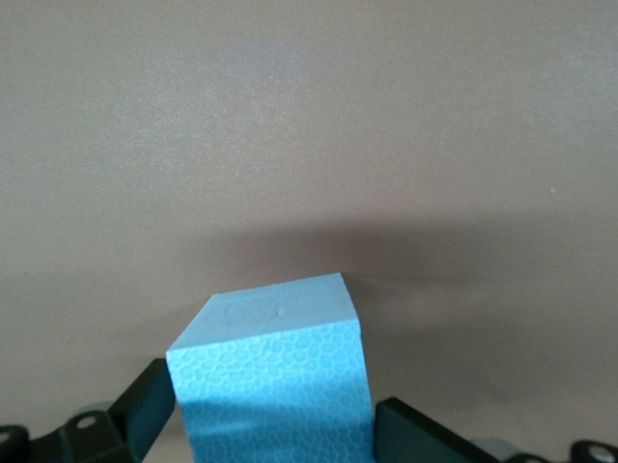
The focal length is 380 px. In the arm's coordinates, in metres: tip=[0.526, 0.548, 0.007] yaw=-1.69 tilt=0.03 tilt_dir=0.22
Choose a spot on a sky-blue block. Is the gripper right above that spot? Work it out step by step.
Sky-blue block: pixel (266, 366)
Where the gripper would land: (286, 368)
Offset right in the image ~ -0.003 m
Offset up in the image ~ 0.022 m
Image right, in the arm's axes = (cos(yaw), sin(yaw)) = (cos(-1.69), sin(-1.69)) = (-0.119, -0.993)
Image up, in the arm's axes = (-sin(yaw), cos(yaw)) = (0.993, -0.119)
Move = offset right * image right + offset up * image up = -0.003 * (-0.119, -0.993) + 0.022 * (0.993, -0.119) = (0.022, 0.000) m
New position = tip + move = (0.526, 0.548) + (0.022, 0.000) = (0.548, 0.548) m
Length of the move = sqrt(0.022**2 + 0.000**2) = 0.022 m
Lined up (within 0.02 m)? 0.022 >= 0.02, so no
